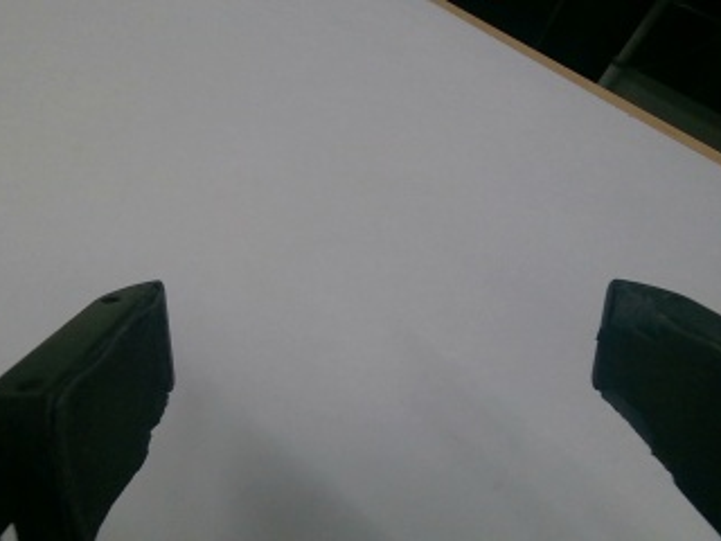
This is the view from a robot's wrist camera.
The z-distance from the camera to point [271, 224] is 19 centimeters.
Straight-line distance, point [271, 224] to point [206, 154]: 5 centimeters.
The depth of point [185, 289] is 16 centimeters.
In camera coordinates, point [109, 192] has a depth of 18 centimeters.
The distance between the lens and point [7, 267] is 14 centimeters.
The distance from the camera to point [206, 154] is 21 centimeters.
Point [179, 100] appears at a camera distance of 23 centimeters.
